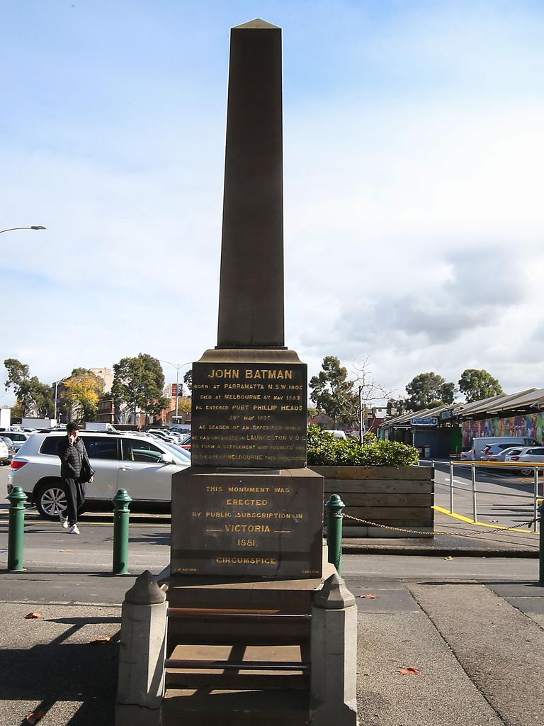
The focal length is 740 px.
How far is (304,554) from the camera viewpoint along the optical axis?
6000 mm

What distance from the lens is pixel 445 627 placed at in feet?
24.4

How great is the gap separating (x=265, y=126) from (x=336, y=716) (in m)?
5.22

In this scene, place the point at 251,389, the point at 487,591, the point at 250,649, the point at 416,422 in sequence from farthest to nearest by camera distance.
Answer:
1. the point at 416,422
2. the point at 487,591
3. the point at 251,389
4. the point at 250,649

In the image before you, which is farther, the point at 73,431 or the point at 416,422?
the point at 416,422

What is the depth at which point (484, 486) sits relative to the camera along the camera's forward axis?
101 feet

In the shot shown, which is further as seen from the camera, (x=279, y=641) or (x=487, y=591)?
(x=487, y=591)

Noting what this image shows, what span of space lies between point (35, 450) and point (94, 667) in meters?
9.91

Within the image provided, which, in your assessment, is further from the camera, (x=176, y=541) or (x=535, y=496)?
(x=535, y=496)

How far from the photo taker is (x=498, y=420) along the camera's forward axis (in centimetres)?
5853

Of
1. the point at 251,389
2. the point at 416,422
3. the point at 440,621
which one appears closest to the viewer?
the point at 251,389

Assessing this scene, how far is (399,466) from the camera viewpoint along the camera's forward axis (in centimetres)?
1382

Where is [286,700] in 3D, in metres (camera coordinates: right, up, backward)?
(0.10, -2.22, -4.91)

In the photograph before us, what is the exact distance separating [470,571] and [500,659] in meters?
4.50

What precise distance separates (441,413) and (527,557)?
53911 mm

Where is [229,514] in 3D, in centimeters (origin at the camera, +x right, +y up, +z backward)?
(-34, -123, -605)

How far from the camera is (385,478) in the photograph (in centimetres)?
1359

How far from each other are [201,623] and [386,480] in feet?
27.5

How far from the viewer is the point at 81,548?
11.9 meters

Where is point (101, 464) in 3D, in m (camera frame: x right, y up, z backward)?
(-3.49, -2.08, -15.27)

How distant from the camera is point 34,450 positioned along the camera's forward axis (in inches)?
606

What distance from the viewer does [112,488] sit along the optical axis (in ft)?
49.8

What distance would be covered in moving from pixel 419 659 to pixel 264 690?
6.21ft
